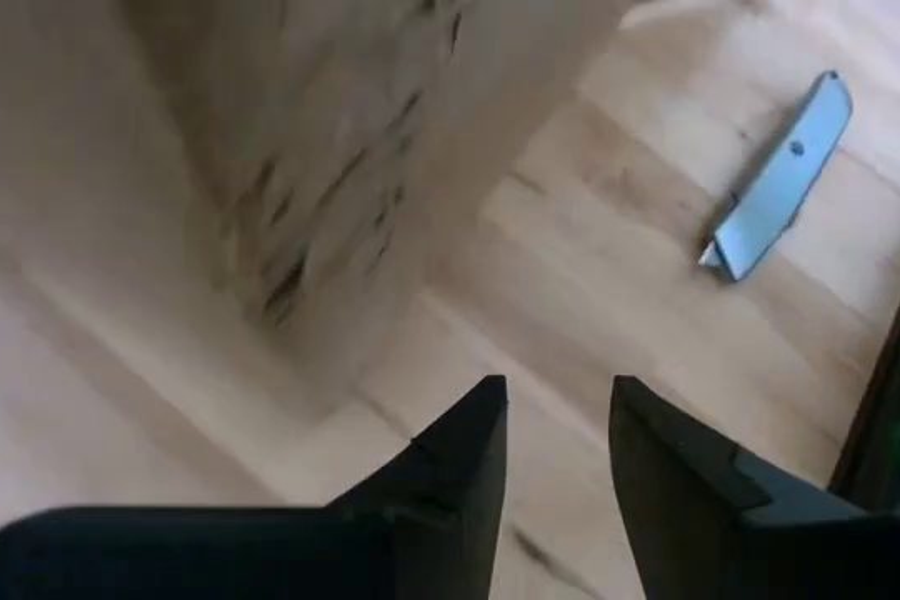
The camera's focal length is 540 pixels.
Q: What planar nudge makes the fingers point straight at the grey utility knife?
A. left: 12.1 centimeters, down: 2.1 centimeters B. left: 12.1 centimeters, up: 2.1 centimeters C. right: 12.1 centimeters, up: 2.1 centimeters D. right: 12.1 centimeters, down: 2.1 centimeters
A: C
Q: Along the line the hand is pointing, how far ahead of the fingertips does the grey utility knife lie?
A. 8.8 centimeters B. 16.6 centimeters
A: B
